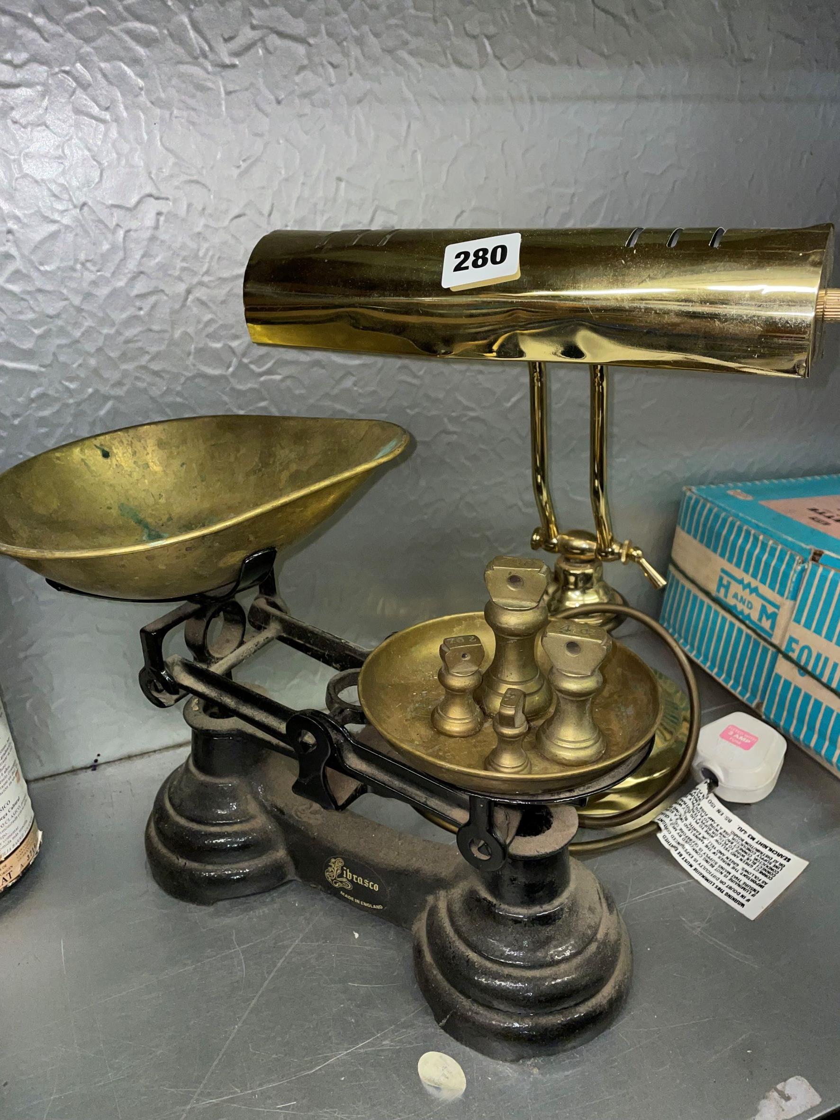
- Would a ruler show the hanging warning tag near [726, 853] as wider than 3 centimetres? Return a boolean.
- true
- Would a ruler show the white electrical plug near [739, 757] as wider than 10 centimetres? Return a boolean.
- false
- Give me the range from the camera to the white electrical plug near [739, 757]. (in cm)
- 68.2 centimetres
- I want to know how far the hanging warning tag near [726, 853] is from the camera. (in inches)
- 25.5 inches
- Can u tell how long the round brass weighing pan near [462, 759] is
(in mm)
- 142 millimetres
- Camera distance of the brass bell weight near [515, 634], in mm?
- 525 millimetres
